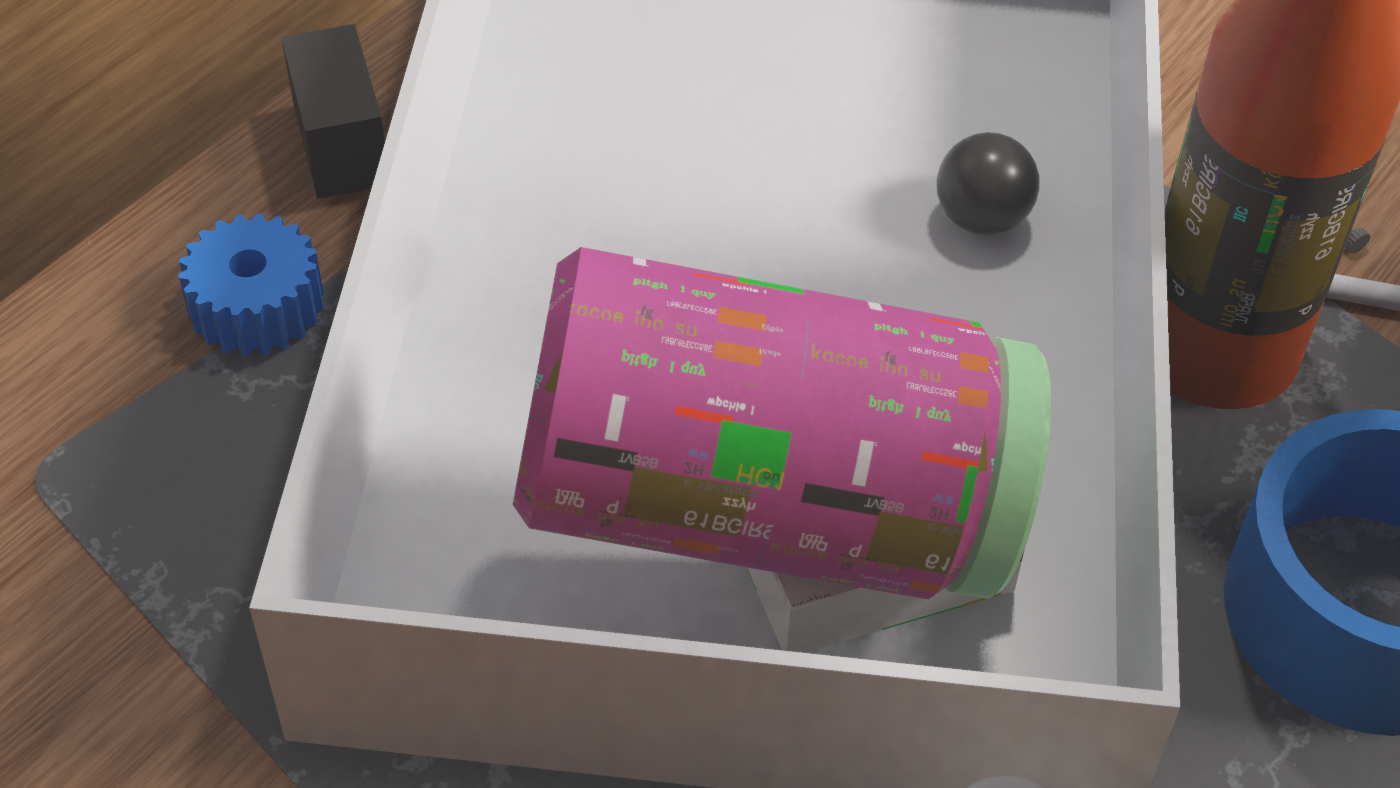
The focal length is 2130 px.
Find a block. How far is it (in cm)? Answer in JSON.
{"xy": [335, 109], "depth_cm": 78.2}
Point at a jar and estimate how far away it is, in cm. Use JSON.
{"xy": [782, 429], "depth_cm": 59.1}
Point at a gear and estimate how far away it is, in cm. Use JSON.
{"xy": [251, 284], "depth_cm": 74.4}
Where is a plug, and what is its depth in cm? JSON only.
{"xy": [1365, 292], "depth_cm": 77.1}
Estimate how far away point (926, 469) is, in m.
0.59
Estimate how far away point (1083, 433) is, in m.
0.73
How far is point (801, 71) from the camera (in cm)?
84.5
